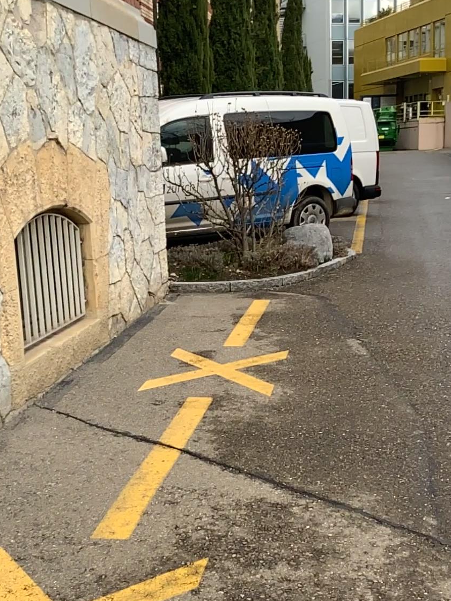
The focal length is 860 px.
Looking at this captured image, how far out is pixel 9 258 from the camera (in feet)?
14.9

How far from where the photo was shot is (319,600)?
2.71 meters

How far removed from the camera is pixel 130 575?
2.91 metres

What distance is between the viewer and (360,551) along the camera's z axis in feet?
9.97

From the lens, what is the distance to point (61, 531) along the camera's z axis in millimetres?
3234

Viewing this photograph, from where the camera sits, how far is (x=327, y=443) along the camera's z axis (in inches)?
163

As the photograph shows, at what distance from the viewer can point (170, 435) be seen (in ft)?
14.0

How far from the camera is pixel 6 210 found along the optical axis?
4.50m

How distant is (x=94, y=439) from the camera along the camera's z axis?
4229 millimetres
